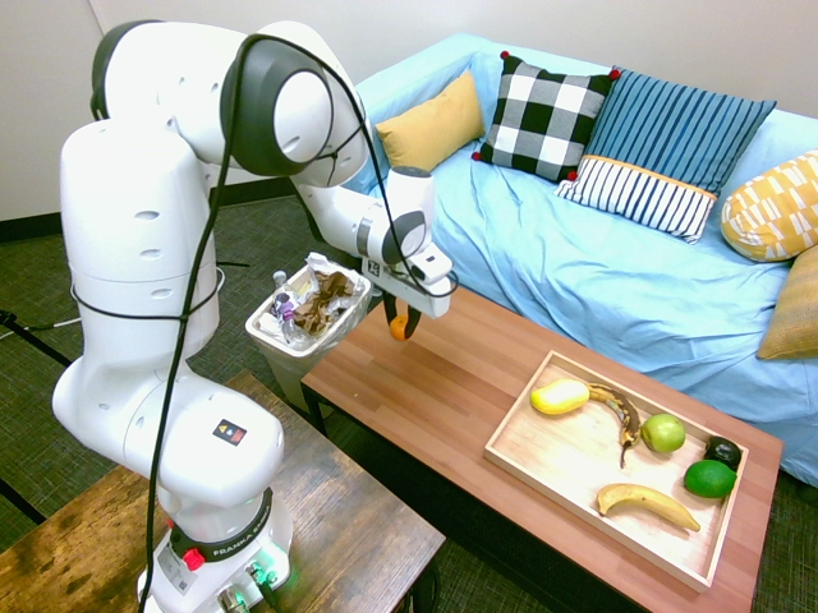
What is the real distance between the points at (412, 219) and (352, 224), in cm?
9.4
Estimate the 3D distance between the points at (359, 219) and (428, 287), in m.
0.188
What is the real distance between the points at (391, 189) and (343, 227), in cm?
10.1
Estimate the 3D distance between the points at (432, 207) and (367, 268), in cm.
21.5
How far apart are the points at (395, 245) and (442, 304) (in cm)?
19.4
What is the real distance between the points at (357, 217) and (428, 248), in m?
0.170
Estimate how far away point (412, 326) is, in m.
1.034
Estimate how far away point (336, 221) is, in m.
0.811
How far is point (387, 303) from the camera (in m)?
1.041
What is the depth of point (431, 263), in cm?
91.2
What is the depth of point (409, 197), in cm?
81.9
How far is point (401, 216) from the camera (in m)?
0.798
